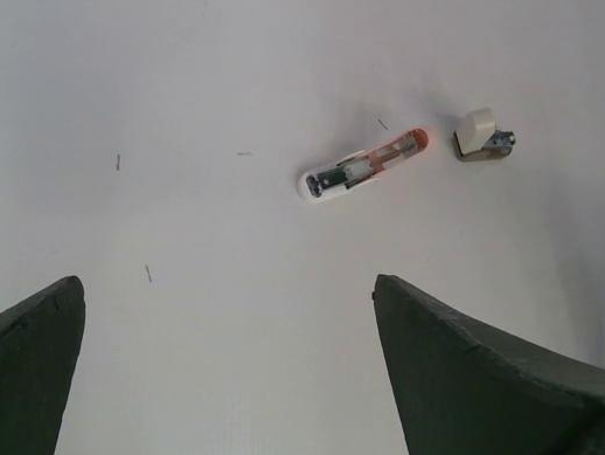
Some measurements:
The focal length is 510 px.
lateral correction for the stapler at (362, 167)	right
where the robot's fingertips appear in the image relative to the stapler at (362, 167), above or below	below
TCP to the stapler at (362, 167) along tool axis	21.5 cm
